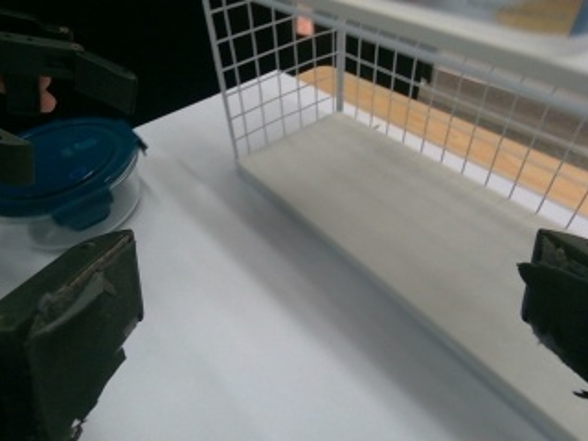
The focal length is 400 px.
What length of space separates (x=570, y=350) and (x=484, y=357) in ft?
0.69

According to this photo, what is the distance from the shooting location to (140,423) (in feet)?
0.85

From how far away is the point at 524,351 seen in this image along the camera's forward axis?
10.33 inches

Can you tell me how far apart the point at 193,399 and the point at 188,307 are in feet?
0.25

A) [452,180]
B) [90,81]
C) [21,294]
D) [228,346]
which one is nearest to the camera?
[21,294]

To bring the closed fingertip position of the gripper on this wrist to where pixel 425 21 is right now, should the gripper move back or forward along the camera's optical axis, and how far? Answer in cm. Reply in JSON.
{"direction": "forward", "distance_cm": 6.5}

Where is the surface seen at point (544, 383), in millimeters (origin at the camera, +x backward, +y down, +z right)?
(-248, 102, 158)

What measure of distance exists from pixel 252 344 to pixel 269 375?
0.090ft

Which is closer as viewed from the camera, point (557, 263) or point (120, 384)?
point (557, 263)

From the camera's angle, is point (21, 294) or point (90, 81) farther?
point (90, 81)

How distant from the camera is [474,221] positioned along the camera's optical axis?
0.35 m

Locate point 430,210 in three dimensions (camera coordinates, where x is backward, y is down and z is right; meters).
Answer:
(-0.362, -0.009, 0.125)

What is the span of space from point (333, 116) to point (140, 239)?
0.27 metres

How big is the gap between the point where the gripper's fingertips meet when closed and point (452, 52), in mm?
116

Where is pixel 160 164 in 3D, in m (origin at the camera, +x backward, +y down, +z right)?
(-0.465, -0.065, -0.155)

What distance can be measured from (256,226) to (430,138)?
0.784 ft

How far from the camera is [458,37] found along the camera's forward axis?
0.17 m

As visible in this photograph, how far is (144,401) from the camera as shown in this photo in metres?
0.27

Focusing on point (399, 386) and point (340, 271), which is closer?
point (399, 386)

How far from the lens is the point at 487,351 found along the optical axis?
0.27 m

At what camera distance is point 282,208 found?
395 millimetres

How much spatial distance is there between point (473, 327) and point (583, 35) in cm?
19.9

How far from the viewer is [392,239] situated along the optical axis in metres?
0.34

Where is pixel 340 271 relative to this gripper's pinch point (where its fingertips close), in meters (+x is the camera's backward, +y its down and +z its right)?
(-0.225, 0.036, 0.030)

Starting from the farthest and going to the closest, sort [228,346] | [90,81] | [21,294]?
[228,346] → [90,81] → [21,294]

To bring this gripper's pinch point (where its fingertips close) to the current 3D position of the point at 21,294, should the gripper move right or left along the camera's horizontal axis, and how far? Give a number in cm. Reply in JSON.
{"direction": "left", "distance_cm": 5.3}

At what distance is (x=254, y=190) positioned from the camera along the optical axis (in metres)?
0.42
